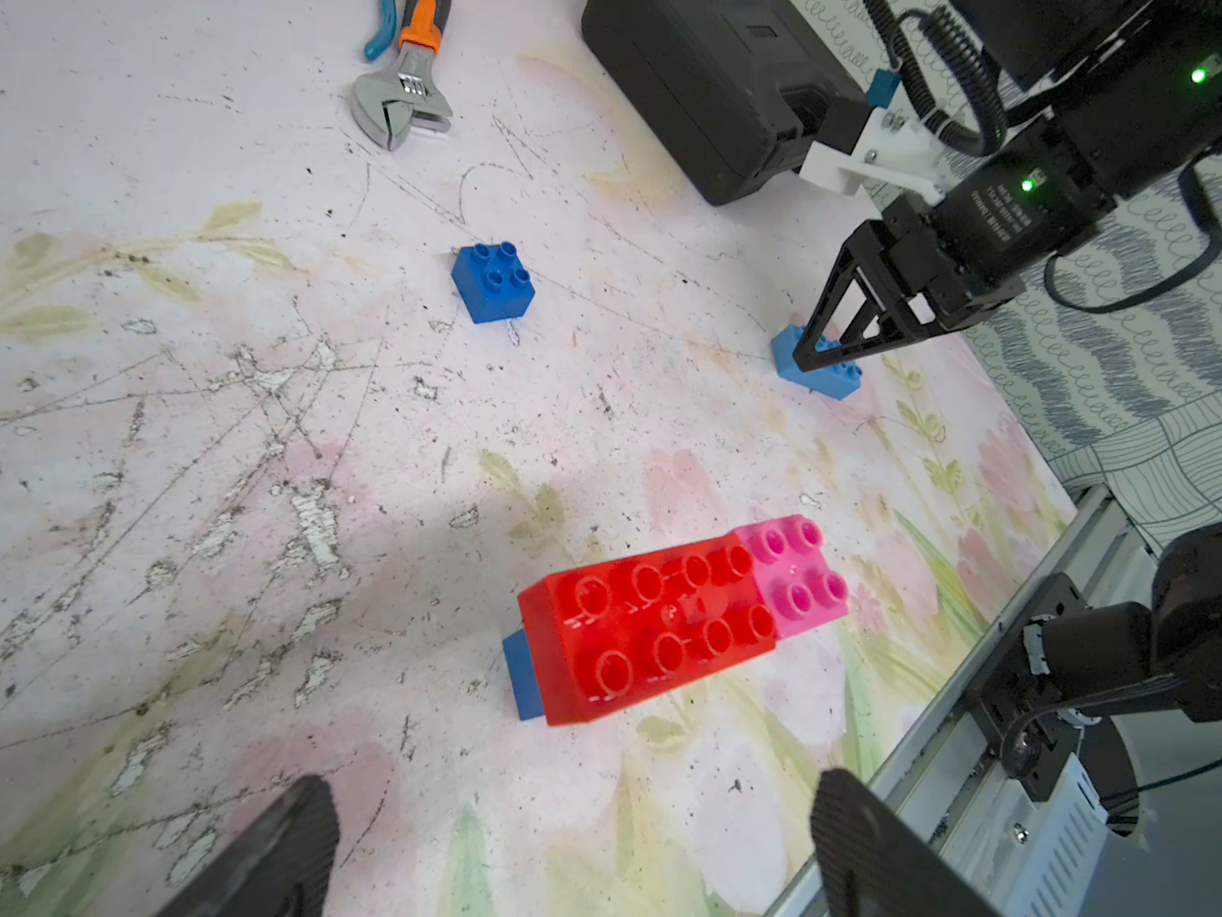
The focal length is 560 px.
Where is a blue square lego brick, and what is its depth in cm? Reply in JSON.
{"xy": [488, 273], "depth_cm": 28.5}
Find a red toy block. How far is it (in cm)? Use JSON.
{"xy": [638, 624], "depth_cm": 13.8}
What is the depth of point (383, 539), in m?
0.233
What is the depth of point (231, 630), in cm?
19.7
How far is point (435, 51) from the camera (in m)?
0.355
